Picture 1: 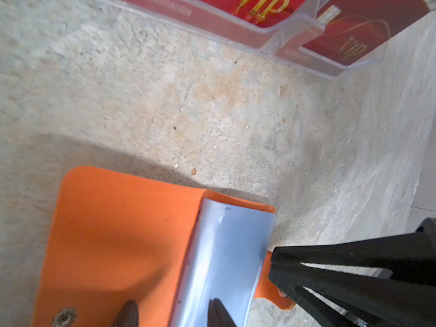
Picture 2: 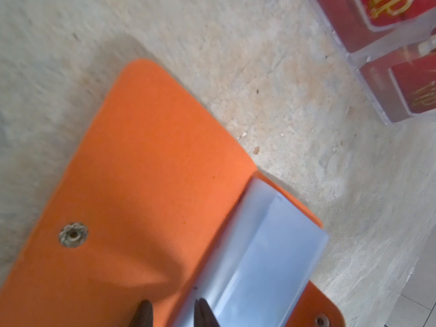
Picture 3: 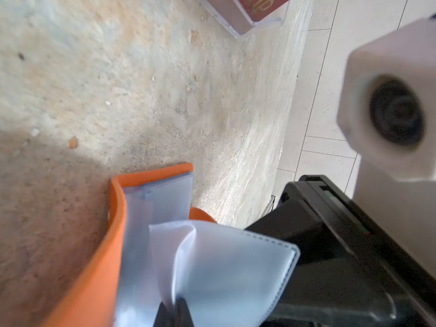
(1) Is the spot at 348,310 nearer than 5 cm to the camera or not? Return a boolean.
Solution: False
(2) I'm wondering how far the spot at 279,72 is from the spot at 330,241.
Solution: 31.4 cm
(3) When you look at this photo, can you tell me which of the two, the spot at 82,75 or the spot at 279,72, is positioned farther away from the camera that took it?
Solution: The spot at 279,72
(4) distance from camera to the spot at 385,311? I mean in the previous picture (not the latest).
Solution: 50.7 cm
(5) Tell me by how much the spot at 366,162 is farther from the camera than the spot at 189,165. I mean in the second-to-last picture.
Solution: 12.5 cm
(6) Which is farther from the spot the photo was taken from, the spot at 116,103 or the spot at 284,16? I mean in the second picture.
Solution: The spot at 284,16
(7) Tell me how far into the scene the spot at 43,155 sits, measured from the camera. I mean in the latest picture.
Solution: 5.6 cm
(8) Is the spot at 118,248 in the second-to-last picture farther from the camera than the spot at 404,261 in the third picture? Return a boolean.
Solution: False
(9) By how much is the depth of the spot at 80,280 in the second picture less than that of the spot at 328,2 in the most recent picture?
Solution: 56.7 cm
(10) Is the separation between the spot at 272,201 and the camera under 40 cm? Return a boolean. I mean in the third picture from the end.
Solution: True
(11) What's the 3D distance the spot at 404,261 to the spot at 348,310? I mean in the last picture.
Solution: 3.7 cm
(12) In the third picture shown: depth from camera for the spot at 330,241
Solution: 11.0 cm
